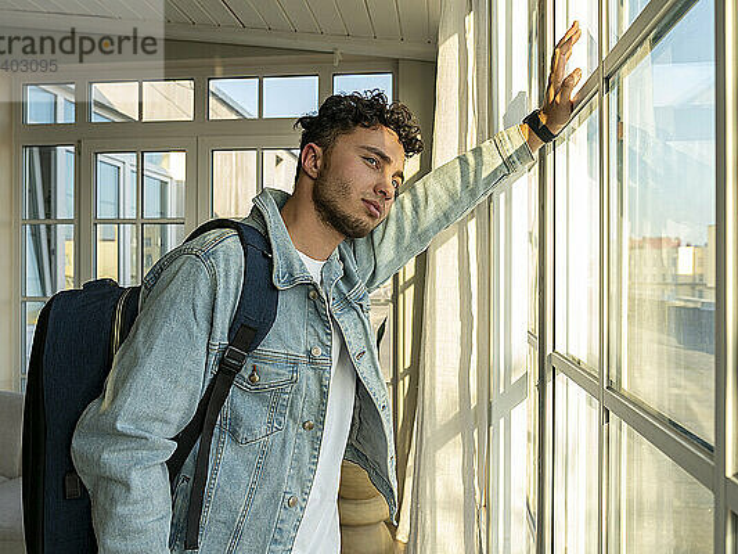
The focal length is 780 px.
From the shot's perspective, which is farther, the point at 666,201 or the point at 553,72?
the point at 553,72

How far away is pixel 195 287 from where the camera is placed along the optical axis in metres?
1.36

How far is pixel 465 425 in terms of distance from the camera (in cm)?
199

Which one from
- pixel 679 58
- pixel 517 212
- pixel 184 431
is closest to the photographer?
pixel 679 58

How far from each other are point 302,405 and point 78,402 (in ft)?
1.35

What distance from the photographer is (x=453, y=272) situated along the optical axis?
7.79 ft

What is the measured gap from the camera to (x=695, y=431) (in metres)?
0.81

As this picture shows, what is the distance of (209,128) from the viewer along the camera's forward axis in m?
4.73

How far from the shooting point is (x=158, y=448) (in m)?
1.34

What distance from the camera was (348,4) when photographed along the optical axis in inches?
150

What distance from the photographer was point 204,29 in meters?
4.47

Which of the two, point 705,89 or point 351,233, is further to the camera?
point 351,233

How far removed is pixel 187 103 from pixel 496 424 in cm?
332

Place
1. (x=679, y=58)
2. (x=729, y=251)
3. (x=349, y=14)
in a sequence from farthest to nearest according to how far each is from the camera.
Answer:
(x=349, y=14) > (x=679, y=58) > (x=729, y=251)

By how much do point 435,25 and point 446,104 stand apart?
138cm

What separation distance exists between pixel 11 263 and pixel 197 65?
1.74 m

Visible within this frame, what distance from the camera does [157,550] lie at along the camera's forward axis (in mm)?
1334

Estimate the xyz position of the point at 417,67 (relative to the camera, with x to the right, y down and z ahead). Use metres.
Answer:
(0.28, -1.20, 4.44)

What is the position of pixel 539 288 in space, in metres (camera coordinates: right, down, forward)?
(0.42, 0.03, 1.90)

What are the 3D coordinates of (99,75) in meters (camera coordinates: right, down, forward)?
(-1.70, -1.27, 4.89)

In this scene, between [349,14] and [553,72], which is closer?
[553,72]

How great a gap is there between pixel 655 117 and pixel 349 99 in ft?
2.66

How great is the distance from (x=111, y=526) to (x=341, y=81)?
12.1ft
